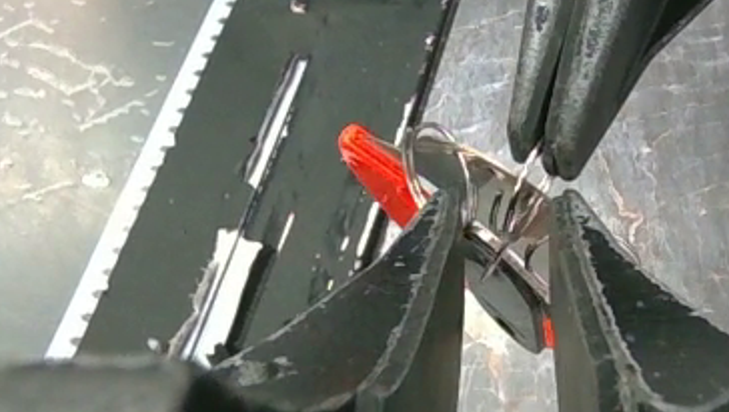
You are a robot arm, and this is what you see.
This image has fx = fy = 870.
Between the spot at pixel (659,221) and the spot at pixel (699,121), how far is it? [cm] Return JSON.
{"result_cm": 5.4}
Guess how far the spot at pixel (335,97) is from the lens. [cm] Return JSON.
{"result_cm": 43.9}
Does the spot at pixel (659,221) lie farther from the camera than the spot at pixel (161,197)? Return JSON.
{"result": false}
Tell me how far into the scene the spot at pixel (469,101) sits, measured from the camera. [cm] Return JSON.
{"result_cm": 42.1}
